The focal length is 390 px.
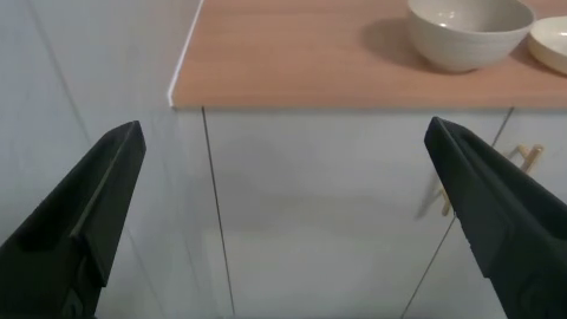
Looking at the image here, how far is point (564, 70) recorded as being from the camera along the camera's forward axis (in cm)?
48.6

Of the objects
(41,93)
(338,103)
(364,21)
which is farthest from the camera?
(364,21)

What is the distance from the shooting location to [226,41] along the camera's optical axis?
514 millimetres

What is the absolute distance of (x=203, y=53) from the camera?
1.592 ft

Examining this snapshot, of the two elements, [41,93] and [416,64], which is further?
[416,64]

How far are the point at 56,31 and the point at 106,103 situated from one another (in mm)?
72

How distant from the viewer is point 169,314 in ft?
1.479

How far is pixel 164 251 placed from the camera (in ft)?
1.397

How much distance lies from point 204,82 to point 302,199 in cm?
24.7

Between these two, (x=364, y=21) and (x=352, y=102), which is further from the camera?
(x=364, y=21)

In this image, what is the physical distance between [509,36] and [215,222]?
47.3 cm

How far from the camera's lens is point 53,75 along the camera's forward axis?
0.660 feet

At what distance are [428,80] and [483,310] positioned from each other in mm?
741

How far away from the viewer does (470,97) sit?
444mm

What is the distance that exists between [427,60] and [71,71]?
0.423 metres

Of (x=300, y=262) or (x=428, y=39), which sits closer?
(x=428, y=39)

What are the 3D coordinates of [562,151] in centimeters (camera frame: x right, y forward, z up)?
(37.9, 54.3, 1.1)

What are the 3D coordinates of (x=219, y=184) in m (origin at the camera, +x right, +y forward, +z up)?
(-0.095, 0.559, -0.037)

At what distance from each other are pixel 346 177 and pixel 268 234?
185mm

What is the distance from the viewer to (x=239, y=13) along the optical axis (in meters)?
0.590

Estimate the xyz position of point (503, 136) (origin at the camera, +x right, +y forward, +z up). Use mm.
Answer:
(283, 512, 30)

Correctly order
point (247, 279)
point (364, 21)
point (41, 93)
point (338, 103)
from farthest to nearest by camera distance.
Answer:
point (247, 279), point (364, 21), point (338, 103), point (41, 93)

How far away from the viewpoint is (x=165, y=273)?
435mm
